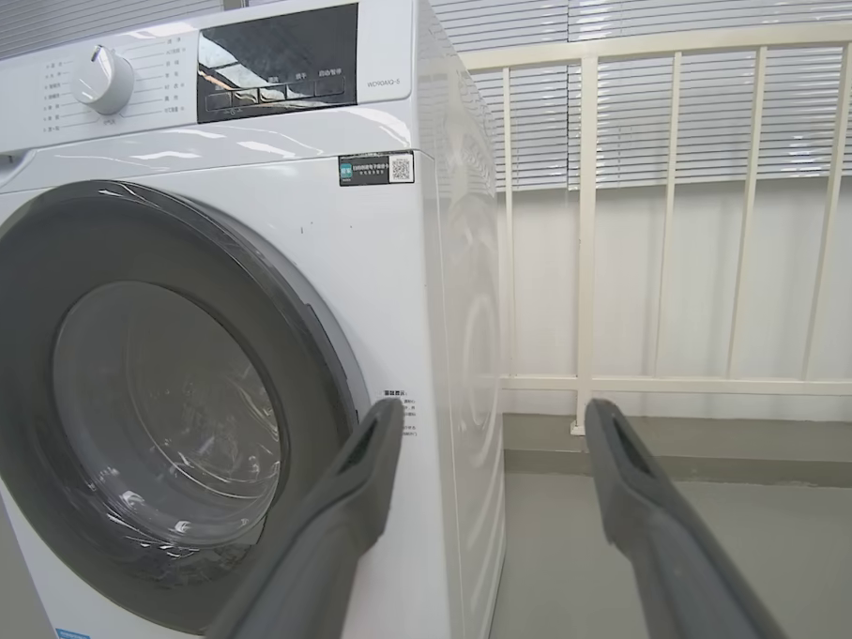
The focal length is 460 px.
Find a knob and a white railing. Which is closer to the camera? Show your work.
Knob: pixel (102, 79), depth ≈ 39.3 cm
White railing: pixel (584, 235), depth ≈ 124.4 cm
Depths: 39.3 < 124.4
Closer: knob
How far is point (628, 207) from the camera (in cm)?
130.4
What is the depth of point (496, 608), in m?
0.838
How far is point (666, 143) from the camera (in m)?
1.200
